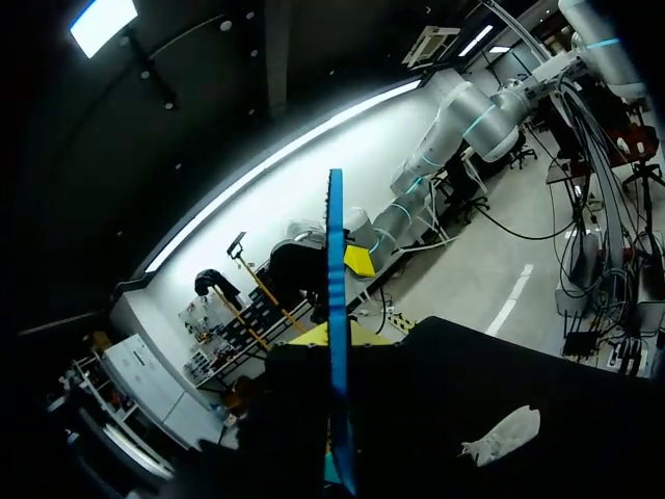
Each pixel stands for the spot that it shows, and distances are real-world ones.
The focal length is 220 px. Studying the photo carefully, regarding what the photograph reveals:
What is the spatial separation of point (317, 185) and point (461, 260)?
7.479 ft

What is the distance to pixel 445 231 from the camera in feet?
10.763

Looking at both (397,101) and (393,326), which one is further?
(397,101)

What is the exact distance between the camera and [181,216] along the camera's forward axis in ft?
8.550

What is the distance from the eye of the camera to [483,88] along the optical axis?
3758 mm

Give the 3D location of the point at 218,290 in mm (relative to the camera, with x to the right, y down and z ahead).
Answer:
(-1493, 595, 2347)

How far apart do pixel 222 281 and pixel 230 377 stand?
1.909 meters

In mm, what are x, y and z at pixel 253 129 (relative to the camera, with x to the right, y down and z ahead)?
(-1318, -1704, 2806)

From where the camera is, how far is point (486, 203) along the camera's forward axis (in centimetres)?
285.6

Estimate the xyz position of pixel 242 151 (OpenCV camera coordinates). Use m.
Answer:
(-1.437, -1.339, 2.797)

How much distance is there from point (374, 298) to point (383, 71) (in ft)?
13.626

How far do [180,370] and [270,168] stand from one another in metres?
3.406

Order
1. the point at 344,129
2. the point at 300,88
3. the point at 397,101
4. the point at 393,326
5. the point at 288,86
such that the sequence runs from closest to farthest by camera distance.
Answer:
the point at 393,326 < the point at 288,86 < the point at 300,88 < the point at 344,129 < the point at 397,101

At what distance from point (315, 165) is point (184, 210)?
2142 mm

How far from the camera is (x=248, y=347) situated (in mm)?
2475

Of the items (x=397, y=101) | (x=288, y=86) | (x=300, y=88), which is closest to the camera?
(x=288, y=86)

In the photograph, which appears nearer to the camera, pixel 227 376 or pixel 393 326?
pixel 393 326

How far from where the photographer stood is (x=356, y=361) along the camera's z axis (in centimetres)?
7.4

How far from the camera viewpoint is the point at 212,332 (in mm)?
2770

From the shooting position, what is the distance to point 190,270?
111.10 inches

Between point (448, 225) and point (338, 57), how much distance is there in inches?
133.03

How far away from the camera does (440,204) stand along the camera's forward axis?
356.4 centimetres

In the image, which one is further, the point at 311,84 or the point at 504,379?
the point at 311,84
